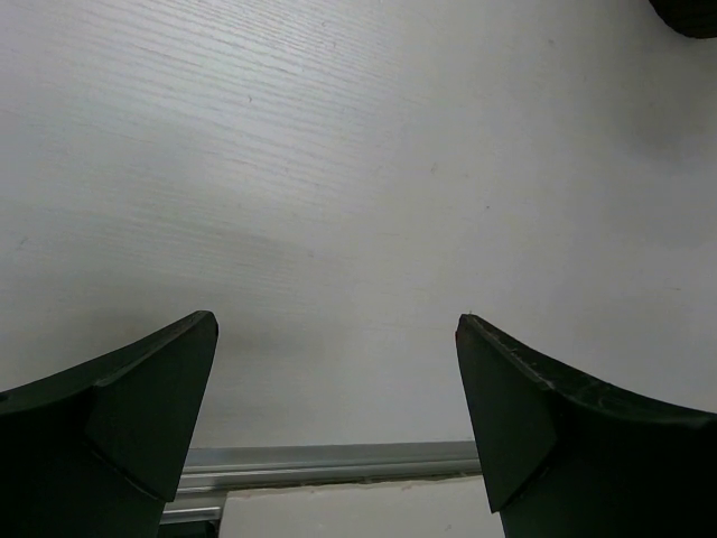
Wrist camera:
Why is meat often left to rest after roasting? Resting lets the juices settle back into the meat, so less is lost when it is carved.
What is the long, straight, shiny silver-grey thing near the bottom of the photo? It is a metal rail or trim strip.
The spot at pixel <642, 493> nearer to the lens than the spot at pixel <391, 313>? yes
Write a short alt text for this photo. A robot gripper is poised over a mostly empty, pale surface with a strip along its lower edge.
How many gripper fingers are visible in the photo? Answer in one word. Two
